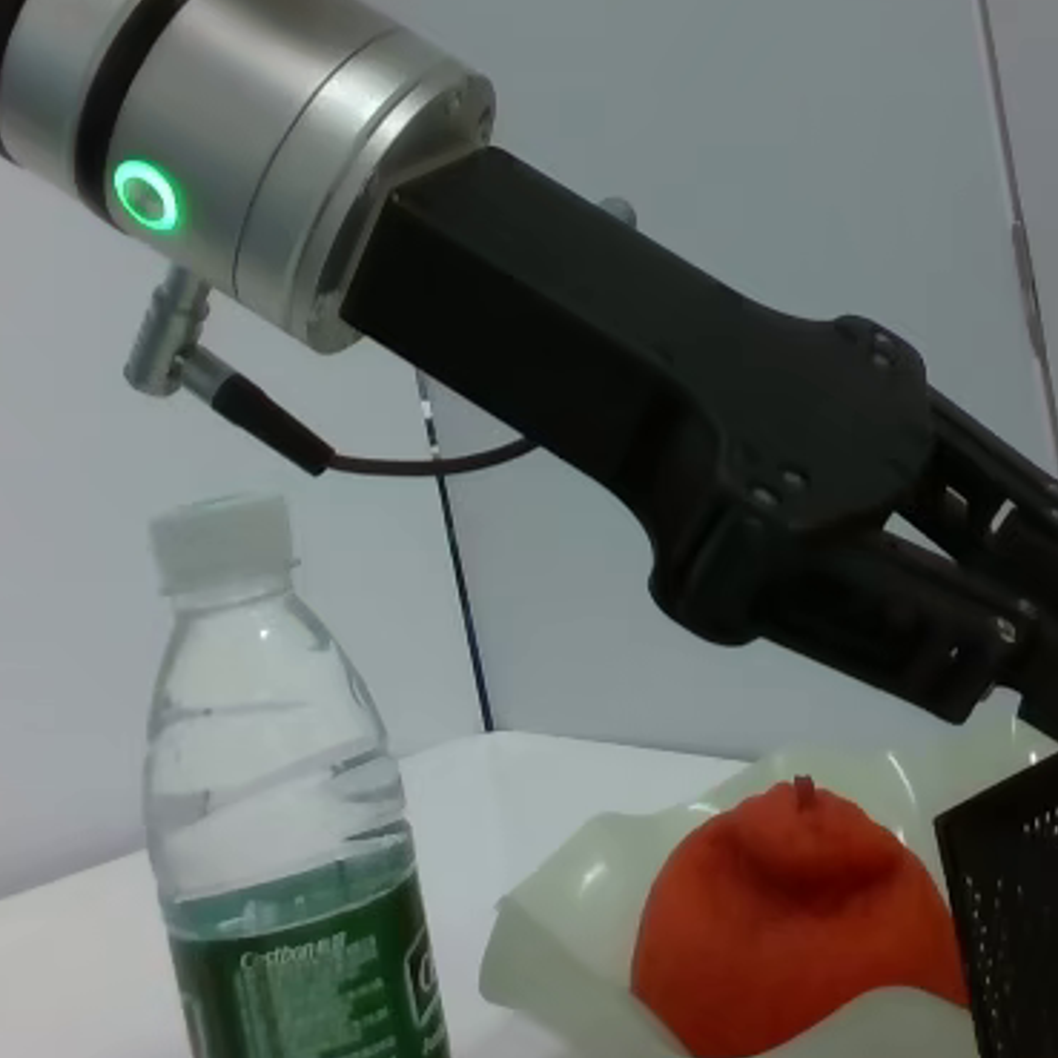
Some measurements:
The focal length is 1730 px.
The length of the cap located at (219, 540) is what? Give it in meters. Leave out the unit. 0.030
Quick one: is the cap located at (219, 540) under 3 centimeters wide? Yes.
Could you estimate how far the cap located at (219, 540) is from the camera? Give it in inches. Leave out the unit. 15.7
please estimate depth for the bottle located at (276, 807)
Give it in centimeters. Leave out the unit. 39.5
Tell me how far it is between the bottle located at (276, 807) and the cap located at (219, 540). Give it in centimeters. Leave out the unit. 6.2
